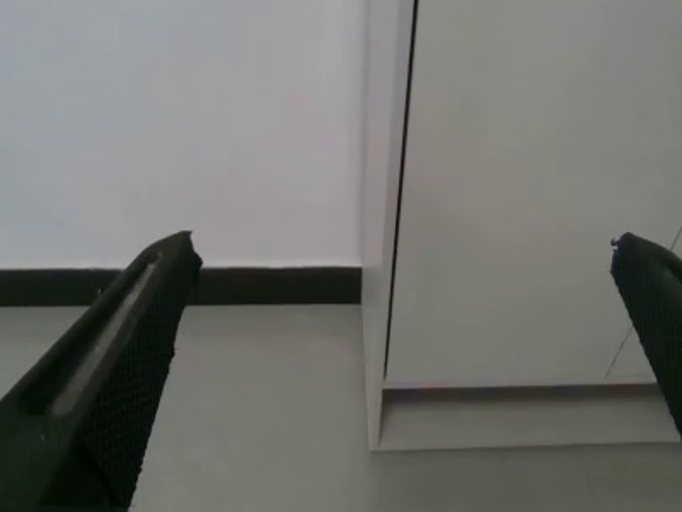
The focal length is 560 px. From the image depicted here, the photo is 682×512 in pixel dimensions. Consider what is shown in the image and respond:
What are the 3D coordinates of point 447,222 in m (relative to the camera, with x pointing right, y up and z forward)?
(0.067, 0.021, 0.351)

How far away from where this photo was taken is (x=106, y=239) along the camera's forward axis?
0.60m

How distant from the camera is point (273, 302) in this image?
25.86 inches

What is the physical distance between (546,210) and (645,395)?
0.34 meters

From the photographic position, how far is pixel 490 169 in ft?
1.07

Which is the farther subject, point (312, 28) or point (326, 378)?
point (326, 378)

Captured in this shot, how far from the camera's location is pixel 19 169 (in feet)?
1.81

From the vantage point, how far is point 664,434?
548mm

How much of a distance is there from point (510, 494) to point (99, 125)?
51.5cm

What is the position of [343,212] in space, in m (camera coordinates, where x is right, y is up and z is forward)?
(0.002, 0.046, 0.590)

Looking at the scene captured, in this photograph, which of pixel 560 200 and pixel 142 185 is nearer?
pixel 560 200

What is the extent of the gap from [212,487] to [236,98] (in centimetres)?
35.7

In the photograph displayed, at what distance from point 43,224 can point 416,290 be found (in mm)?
418

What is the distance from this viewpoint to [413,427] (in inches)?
21.27

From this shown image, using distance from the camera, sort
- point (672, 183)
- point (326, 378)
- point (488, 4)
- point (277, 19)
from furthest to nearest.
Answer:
point (326, 378) → point (277, 19) → point (672, 183) → point (488, 4)

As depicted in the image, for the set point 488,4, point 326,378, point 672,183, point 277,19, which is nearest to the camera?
point 488,4

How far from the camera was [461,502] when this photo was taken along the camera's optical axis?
50.2 cm

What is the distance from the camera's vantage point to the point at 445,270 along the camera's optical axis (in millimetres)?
376

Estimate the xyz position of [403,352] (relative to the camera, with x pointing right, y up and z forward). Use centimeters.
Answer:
(4.8, -7.5, 43.0)

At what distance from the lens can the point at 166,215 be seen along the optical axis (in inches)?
23.12

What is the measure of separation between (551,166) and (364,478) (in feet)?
1.12

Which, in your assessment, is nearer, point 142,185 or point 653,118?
point 653,118

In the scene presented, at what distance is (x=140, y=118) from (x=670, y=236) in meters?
0.45
